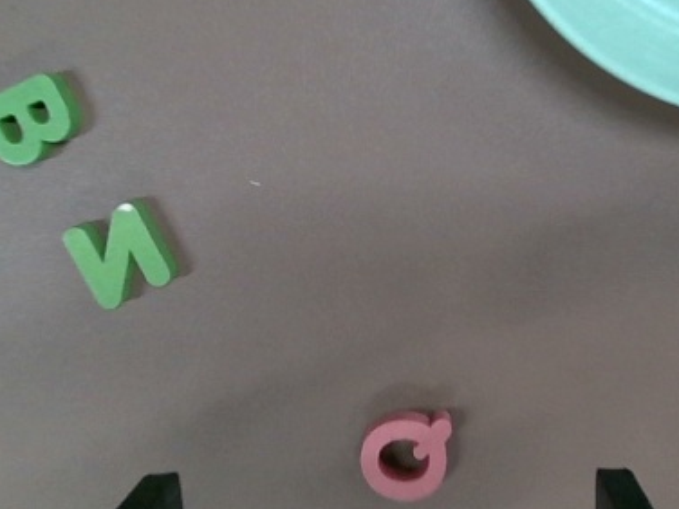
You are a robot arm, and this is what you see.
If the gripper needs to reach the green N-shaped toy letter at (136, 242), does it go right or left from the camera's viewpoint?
Left.
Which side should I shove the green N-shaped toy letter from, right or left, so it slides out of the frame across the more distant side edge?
Left.
